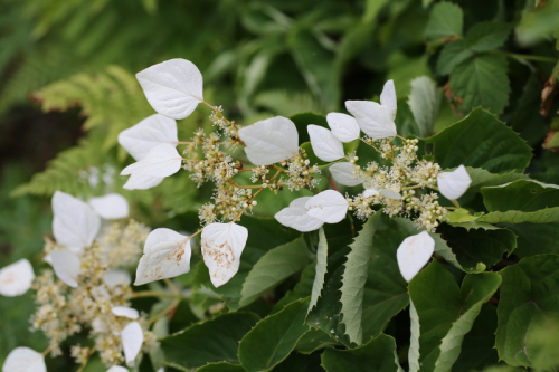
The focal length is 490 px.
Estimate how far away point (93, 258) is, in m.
0.307
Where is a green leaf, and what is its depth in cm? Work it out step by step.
Location: (357, 279)
Endpoints: (349, 339), (371, 216)
Size in pixels = sqrt((371 - 349)^2 + (339 - 216)^2) = 125 px
True size: about 6.2 cm
Depth = focal length * true size / size in pixels = 490 * 6.2 / 125 = 24.3 cm
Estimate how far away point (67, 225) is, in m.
0.311
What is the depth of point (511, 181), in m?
0.250
